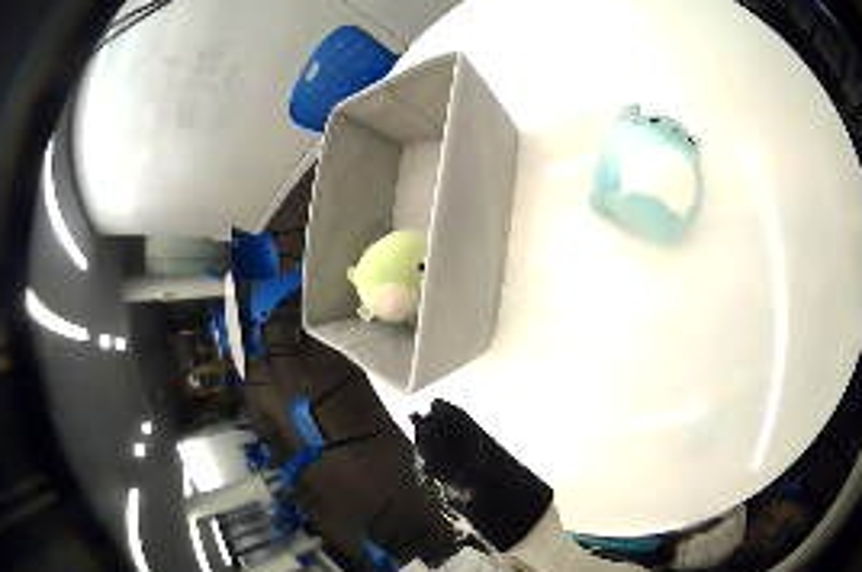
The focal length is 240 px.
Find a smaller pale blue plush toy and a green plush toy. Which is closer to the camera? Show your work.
Smaller pale blue plush toy: at (644, 187), depth ≈ 16.5 cm
Green plush toy: at (387, 271), depth ≈ 27.6 cm
Depths: 16.5 < 27.6
Closer: smaller pale blue plush toy
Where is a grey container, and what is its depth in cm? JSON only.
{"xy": [416, 146], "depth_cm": 39.0}
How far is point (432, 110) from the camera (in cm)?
28.2
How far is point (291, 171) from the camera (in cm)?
225.6
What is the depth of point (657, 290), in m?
0.231
